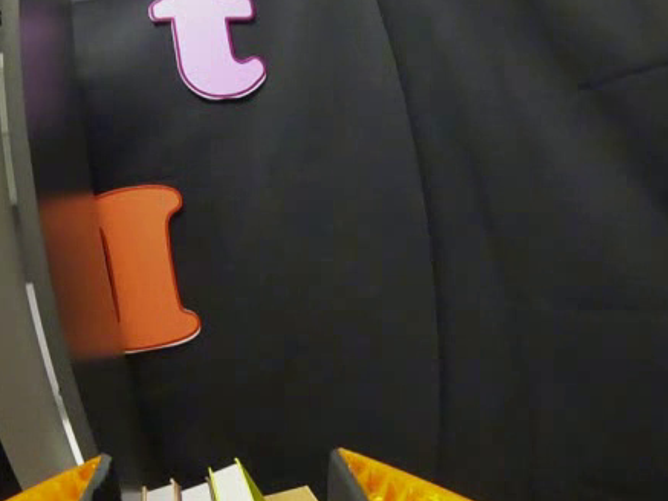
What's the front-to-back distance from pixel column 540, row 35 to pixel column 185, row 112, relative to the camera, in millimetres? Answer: That's about 97 millimetres.
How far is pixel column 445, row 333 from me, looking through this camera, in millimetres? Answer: I'd estimate 853 millimetres.
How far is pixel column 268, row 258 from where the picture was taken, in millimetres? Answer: 771 millimetres or so.
